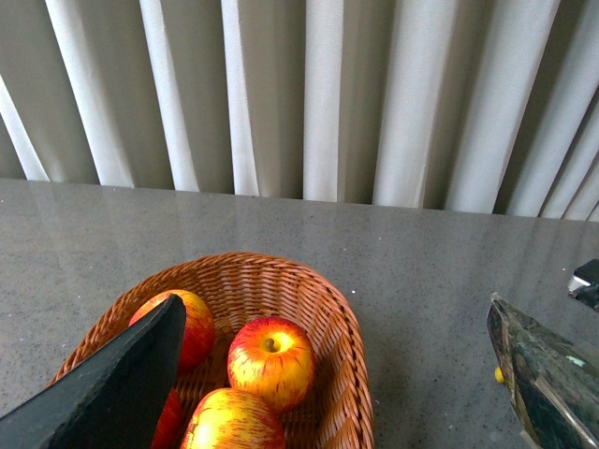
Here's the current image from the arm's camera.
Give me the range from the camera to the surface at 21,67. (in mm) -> Estimated at 614 mm.
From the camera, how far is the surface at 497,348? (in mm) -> The camera is 94 mm from the surface at 497,348.
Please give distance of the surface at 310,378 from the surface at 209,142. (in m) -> The distance is about 0.496 m.
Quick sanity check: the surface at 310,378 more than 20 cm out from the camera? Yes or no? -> Yes
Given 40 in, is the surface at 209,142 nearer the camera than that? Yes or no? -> Yes
